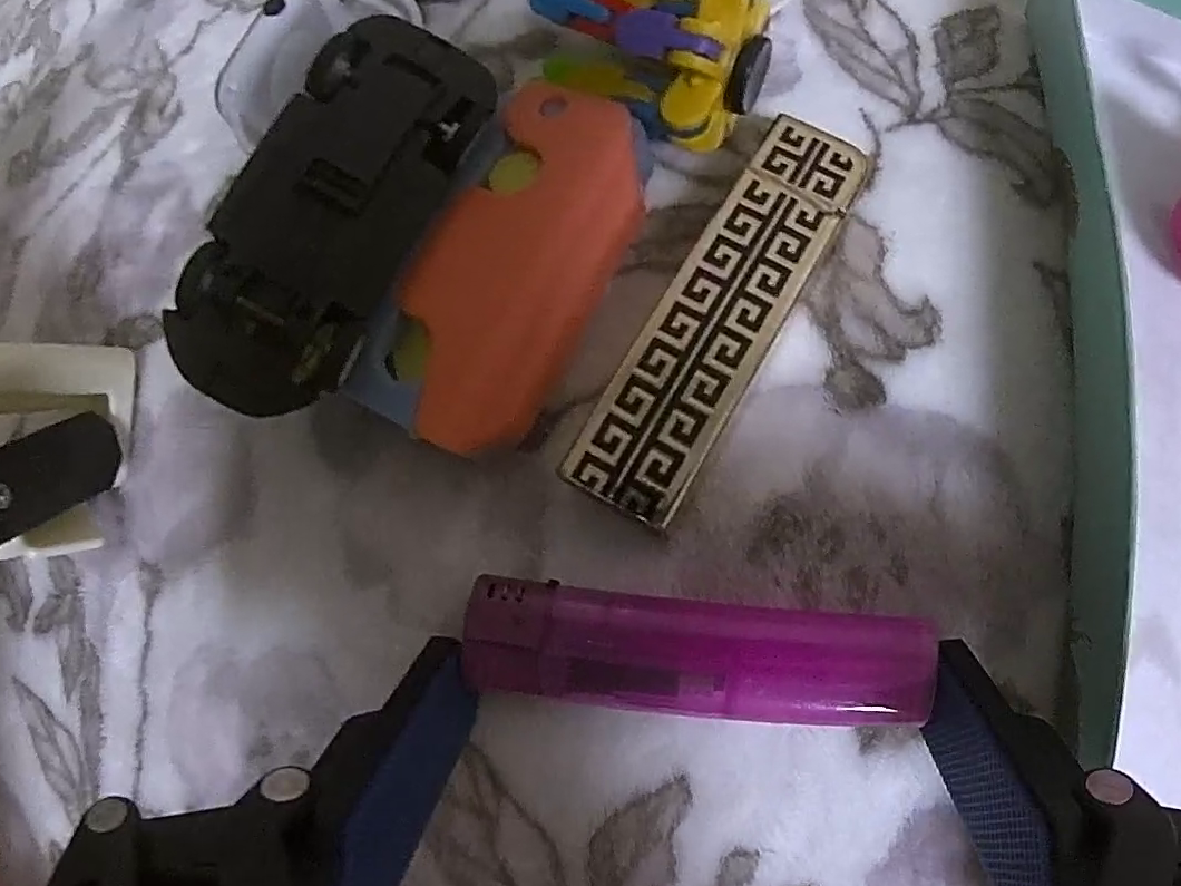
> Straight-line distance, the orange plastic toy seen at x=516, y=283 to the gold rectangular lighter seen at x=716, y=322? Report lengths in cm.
Roughly 3.4cm in a straight line.
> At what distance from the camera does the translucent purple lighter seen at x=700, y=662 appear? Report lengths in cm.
10.3cm from the camera.
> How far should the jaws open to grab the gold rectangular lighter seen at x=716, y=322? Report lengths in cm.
It's about 2.0cm across.
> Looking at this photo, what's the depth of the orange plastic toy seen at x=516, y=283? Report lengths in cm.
Around 10.7cm.
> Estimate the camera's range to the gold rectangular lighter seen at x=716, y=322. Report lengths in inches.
The depth is 4.4in.
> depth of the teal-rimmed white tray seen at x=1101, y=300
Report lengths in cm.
Depth: 10.4cm.
